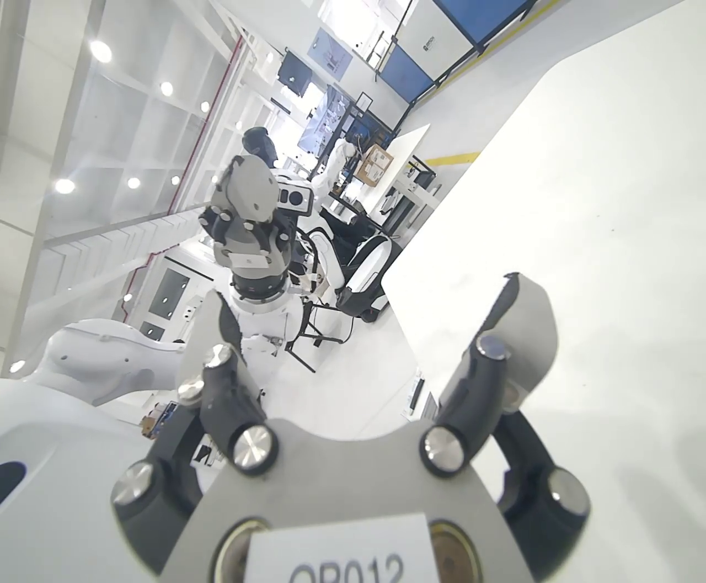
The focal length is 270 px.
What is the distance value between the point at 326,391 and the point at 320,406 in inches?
6.10

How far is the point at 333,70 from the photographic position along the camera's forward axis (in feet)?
14.25

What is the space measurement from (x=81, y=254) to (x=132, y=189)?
4.950 feet

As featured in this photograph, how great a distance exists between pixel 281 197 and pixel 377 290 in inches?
64.26

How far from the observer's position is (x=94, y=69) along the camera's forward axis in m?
3.06

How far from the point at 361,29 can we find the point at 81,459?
20.172 ft

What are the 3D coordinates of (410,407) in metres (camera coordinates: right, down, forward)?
(0.254, 0.620, 1.181)

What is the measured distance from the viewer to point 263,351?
1.187 feet

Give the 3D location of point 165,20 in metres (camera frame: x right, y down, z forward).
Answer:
(-2.801, -3.690, 3.528)

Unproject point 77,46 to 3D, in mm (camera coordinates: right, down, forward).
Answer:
(-3156, -2572, 2693)

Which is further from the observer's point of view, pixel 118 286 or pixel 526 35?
pixel 118 286

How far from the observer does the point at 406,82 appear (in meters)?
4.48

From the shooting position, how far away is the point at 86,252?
3773 mm

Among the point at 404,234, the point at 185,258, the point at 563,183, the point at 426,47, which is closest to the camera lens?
the point at 563,183

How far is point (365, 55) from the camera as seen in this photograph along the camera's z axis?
4.55 metres

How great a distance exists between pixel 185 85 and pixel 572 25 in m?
5.59

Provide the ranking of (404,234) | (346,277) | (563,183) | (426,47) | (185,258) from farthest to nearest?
1. (185,258)
2. (426,47)
3. (404,234)
4. (346,277)
5. (563,183)

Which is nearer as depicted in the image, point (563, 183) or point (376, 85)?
point (563, 183)

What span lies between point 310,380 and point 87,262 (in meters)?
4.09

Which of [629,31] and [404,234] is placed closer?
[629,31]

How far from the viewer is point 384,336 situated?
199.8 centimetres

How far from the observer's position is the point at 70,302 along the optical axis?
402.6cm

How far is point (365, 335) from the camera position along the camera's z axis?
2268 millimetres
